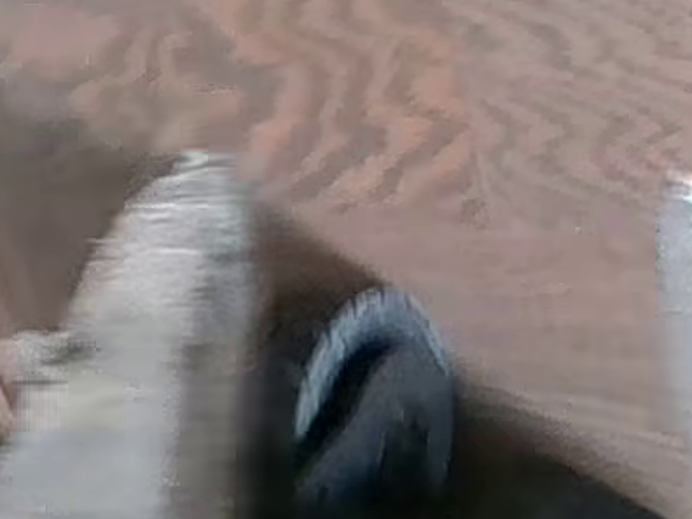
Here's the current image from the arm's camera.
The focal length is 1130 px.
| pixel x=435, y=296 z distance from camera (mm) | 582 |
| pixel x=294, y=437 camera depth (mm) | 498 |
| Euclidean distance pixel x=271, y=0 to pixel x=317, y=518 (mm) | 244 |
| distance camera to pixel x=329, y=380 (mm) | 517 |
